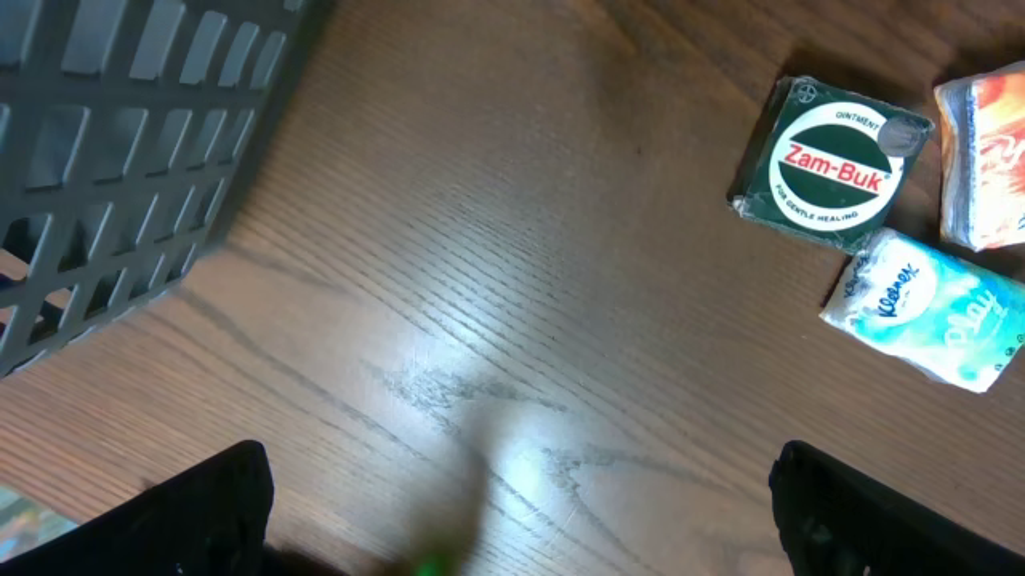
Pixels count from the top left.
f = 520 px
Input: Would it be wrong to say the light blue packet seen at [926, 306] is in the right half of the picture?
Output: No
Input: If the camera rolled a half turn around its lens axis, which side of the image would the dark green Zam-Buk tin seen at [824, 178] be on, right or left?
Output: Left
